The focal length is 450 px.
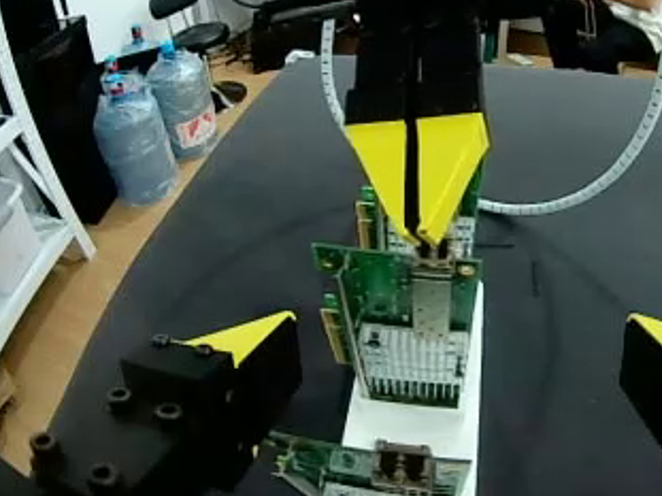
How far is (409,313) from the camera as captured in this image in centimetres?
18.5

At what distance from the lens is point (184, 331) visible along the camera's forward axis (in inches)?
13.27

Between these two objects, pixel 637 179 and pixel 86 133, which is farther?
pixel 86 133

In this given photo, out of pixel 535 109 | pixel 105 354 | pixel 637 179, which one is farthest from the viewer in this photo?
pixel 535 109

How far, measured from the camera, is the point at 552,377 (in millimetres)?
266

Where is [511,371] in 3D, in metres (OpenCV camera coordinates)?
(0.115, 0.087, 0.277)

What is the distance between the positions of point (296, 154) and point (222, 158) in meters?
0.087

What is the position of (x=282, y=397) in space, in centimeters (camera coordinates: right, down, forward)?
(-1.4, 3.7, 10.7)

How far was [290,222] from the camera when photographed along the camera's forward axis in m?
0.408

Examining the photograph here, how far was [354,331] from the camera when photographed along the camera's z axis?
7.97 inches

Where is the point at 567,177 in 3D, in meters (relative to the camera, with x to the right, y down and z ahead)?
(0.234, -0.066, 0.398)

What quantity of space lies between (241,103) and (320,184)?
6.400 feet

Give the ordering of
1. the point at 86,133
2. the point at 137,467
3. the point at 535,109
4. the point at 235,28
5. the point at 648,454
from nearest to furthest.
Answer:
the point at 137,467 < the point at 648,454 < the point at 535,109 < the point at 86,133 < the point at 235,28

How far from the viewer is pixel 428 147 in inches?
5.13

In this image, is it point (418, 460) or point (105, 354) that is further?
point (105, 354)

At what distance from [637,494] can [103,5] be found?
238.0cm

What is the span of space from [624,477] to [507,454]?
7.5 cm

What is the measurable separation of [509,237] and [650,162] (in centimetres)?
21.3

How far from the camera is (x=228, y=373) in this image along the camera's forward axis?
3.29 inches

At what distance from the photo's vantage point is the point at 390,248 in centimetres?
25.9

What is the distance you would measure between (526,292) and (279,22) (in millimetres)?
258

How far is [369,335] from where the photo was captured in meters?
0.202

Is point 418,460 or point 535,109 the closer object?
point 418,460
